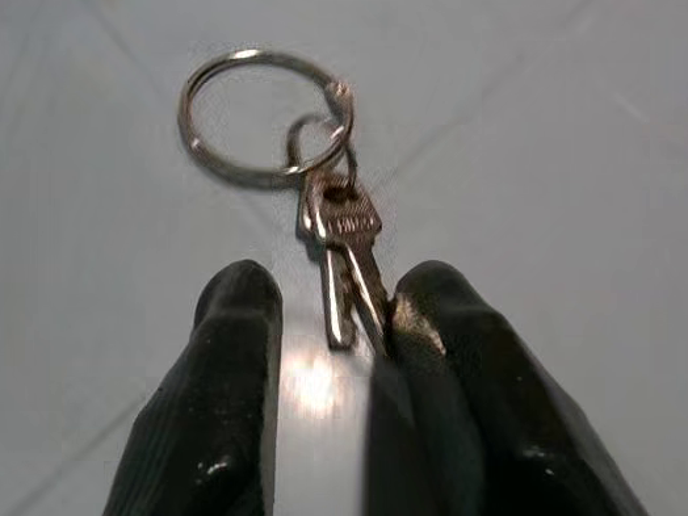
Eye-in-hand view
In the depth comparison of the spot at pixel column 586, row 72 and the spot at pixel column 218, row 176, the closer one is the spot at pixel column 218, row 176.
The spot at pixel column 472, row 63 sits 0.154 m from the camera.
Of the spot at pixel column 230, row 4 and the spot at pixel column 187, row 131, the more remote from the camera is the spot at pixel column 230, row 4.
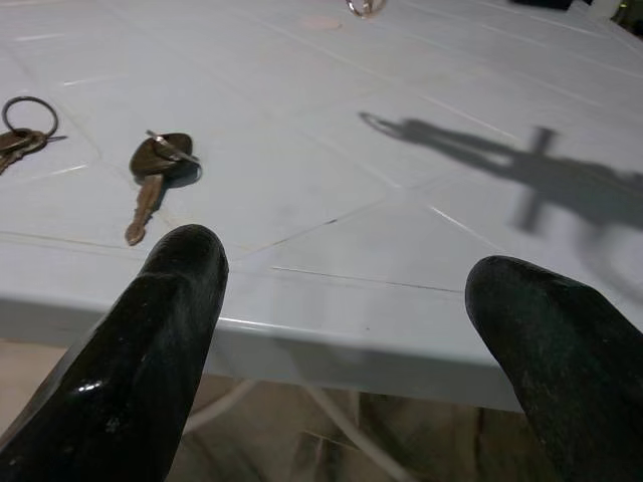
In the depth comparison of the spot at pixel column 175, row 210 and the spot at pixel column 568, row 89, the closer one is the spot at pixel column 175, row 210.
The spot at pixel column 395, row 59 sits 0.381 m from the camera.
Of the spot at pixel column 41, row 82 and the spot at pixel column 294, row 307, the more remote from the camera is the spot at pixel column 41, row 82.
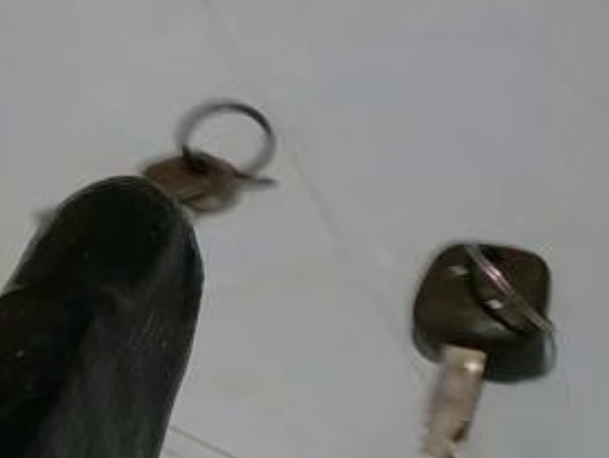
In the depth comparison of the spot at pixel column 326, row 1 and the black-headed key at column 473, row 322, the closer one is the black-headed key at column 473, row 322.
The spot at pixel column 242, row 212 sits 0.261 m from the camera.
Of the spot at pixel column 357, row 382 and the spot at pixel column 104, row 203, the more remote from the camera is the spot at pixel column 357, row 382.
